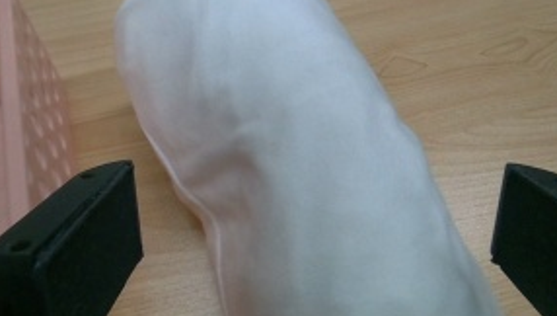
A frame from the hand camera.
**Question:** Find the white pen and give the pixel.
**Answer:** Not in this picture

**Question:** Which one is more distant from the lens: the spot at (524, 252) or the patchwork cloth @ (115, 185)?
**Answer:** Can't see any patchwork cloth

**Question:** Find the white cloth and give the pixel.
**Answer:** (306, 186)

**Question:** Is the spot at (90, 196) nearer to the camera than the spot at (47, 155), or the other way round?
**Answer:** The spot at (90, 196)

